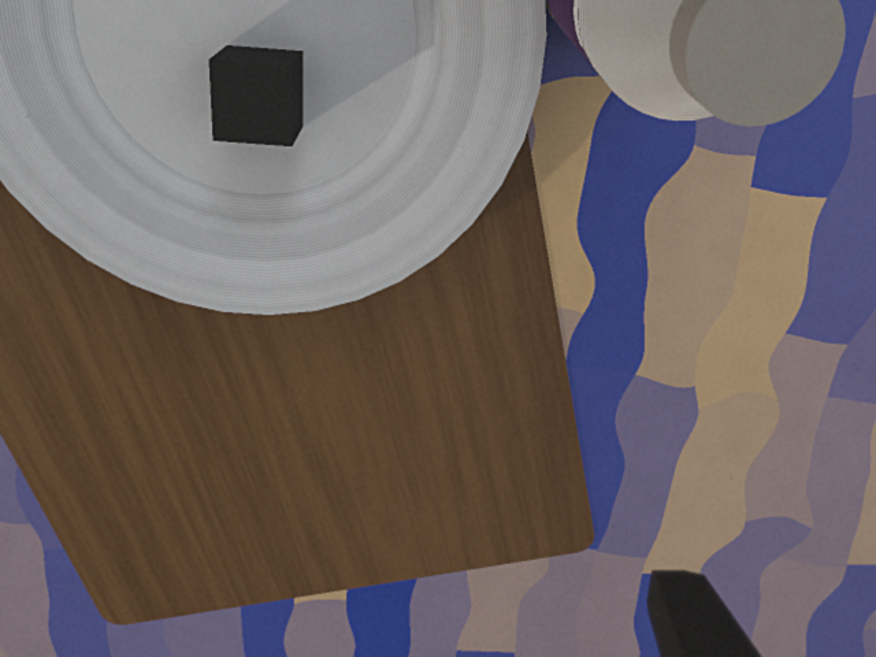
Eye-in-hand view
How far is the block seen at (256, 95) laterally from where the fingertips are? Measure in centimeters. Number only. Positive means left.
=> +4
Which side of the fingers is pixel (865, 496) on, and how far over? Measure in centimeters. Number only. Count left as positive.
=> -23
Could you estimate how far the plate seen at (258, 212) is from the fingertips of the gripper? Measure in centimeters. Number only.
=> 24
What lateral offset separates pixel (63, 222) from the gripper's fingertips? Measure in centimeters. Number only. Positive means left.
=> +12
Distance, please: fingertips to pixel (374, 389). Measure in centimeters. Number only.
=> 27
